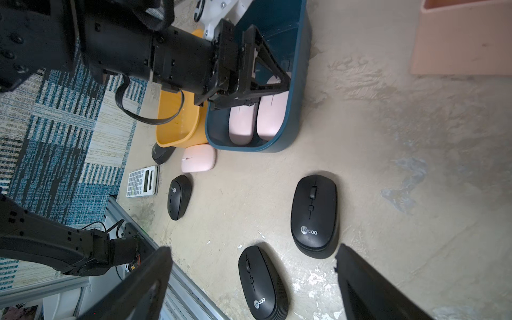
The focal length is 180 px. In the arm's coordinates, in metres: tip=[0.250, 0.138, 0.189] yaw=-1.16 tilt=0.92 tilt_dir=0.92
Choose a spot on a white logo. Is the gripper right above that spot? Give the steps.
White logo: pixel (304, 230)
Where the gripper would land: (321, 238)
Error right in the picture ≈ -0.018 m
Error up in the picture ≈ 0.008 m
Picture right, in the arm's axes = (cos(yaw), sin(yaw)) = (cos(-1.16), sin(-1.16)) = (0.399, -0.917)
Picture up, in the arm's axes = (-sin(yaw), cos(yaw)) = (0.917, 0.399)
Move = error right * picture right + error up * picture up = -0.018 * (0.399, -0.917) + 0.008 * (0.917, 0.399) = (0.000, 0.020) m
Goal = tip + move = (0.250, 0.138) + (0.000, 0.020) = (0.250, 0.158) m
Length of the move = sqrt(0.000^2 + 0.020^2) = 0.02000 m
Lined up (within 0.02 m)? 0.02000 >= 0.02, so no
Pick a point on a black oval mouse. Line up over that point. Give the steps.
Black oval mouse: pixel (180, 189)
Where the gripper would land: (321, 238)
Error right in the picture ≈ -0.297 m
Error up in the picture ≈ 0.078 m
Picture right, in the arm's axes = (cos(yaw), sin(yaw)) = (cos(-1.16), sin(-1.16)) = (0.399, -0.917)
Picture up, in the arm's axes = (-sin(yaw), cos(yaw)) = (0.917, 0.399)
Move = error right * picture right + error up * picture up = -0.297 * (0.399, -0.917) + 0.078 * (0.917, 0.399) = (-0.047, 0.303) m
Goal = tip + move = (0.250, 0.138) + (-0.047, 0.303) = (0.203, 0.441) m
Length of the move = sqrt((-0.047)^2 + 0.303^2) = 0.307 m
Lined up before moving (within 0.02 m)? 0.307 >= 0.02, so no
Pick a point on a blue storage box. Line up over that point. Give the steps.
Blue storage box: pixel (280, 18)
Where the gripper would land: (321, 238)
Error right in the picture ≈ -0.033 m
Error up in the picture ≈ 0.340 m
Picture right, in the arm's axes = (cos(yaw), sin(yaw)) = (cos(-1.16), sin(-1.16)) = (0.399, -0.917)
Picture up, in the arm's axes = (-sin(yaw), cos(yaw)) = (0.917, 0.399)
Move = error right * picture right + error up * picture up = -0.033 * (0.399, -0.917) + 0.340 * (0.917, 0.399) = (0.299, 0.166) m
Goal = tip + move = (0.250, 0.138) + (0.299, 0.166) = (0.549, 0.304) m
Length of the move = sqrt(0.299^2 + 0.166^2) = 0.342 m
Lined up before moving (within 0.02 m)? 0.342 >= 0.02, so no
